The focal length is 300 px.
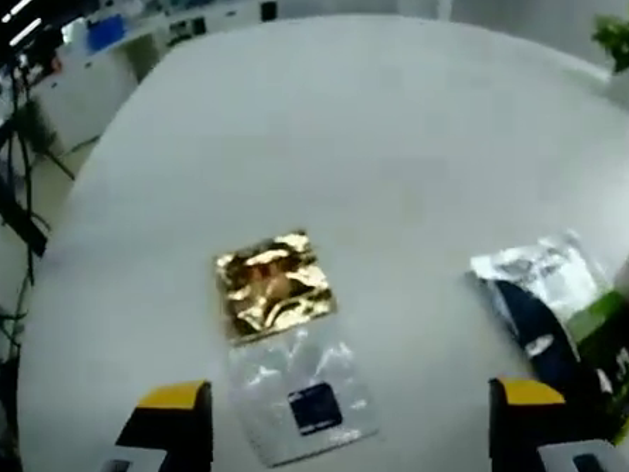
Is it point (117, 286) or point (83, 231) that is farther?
point (83, 231)

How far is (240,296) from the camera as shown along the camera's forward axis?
168 millimetres

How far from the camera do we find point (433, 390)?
124 millimetres

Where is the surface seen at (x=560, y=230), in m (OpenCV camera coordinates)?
(0.195, -0.008, 0.180)

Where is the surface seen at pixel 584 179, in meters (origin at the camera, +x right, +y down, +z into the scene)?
(0.290, -0.069, 0.223)

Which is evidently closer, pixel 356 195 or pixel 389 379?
pixel 389 379

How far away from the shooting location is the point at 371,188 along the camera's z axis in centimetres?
21.8

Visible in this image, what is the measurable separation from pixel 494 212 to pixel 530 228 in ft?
0.108

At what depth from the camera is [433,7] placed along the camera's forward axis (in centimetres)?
136.9

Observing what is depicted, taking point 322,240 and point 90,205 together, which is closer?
point 322,240

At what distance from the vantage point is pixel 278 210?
0.688 feet

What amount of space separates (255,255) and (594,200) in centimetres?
32.2

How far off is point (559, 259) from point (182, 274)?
261 millimetres

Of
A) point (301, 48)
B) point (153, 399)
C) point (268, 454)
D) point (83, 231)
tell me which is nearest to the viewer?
point (153, 399)

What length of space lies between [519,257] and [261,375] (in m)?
0.177

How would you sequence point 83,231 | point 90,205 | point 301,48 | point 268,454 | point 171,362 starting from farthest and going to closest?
point 301,48 > point 90,205 > point 83,231 > point 171,362 > point 268,454

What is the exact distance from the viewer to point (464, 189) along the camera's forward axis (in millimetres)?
213

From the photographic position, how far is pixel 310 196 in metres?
0.216

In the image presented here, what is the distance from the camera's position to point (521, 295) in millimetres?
148

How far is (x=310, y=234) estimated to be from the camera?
19.4 centimetres

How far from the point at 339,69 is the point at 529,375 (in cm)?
42.9

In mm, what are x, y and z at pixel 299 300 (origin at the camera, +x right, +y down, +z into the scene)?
(-8, 36, 164)

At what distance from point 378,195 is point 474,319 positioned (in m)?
0.110
